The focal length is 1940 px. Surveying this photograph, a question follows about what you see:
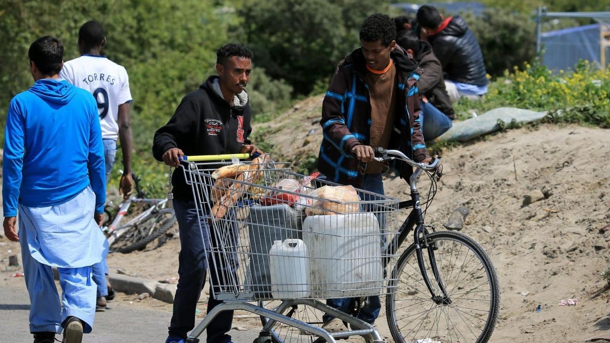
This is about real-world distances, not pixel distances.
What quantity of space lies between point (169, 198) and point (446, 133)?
9868mm

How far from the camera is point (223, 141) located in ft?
42.4

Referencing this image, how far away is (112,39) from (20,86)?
11.0 metres

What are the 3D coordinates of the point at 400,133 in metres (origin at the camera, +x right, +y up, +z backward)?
(0.64, 0.26, -13.01)

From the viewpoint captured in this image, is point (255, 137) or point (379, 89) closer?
point (379, 89)

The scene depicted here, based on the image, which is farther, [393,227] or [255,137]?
[255,137]

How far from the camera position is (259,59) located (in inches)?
2029

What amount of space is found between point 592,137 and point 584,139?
0.36ft

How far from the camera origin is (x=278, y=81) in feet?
158

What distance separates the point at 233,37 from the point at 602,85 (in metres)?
31.9

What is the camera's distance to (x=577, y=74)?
25118mm

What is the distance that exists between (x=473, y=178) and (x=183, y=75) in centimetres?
4259

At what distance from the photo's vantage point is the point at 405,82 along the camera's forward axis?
12.8 m

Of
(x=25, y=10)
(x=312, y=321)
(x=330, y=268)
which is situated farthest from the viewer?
(x=25, y=10)

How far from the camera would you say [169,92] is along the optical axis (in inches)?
2390

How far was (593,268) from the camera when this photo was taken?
15992 mm

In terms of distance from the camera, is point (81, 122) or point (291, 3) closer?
point (81, 122)

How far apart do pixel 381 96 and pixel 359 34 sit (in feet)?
3.20

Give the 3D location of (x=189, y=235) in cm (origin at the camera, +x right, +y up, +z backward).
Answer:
(-74, -42, -1251)

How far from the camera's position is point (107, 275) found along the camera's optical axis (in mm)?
18712

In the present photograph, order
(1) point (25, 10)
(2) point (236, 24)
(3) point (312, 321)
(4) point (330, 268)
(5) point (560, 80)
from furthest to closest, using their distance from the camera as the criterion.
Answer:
(2) point (236, 24) > (1) point (25, 10) > (5) point (560, 80) > (3) point (312, 321) > (4) point (330, 268)

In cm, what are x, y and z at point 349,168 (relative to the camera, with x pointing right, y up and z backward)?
(29, 2, -1286)

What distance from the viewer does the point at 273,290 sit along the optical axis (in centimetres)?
1155
